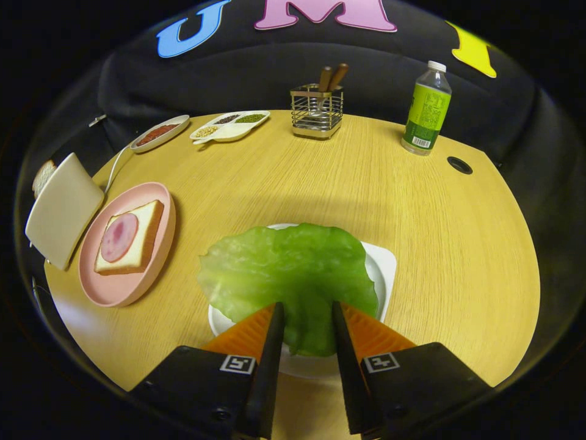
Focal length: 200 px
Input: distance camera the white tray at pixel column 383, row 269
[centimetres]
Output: approx. 15.3 centimetres
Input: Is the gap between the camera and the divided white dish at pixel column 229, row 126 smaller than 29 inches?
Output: yes
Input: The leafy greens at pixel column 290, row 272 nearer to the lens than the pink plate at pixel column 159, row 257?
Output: yes
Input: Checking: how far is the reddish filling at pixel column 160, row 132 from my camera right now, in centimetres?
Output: approx. 47.2 centimetres
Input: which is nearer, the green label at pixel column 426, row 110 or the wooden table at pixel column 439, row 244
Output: the wooden table
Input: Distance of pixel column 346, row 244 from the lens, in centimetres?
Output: approx. 15.3 centimetres
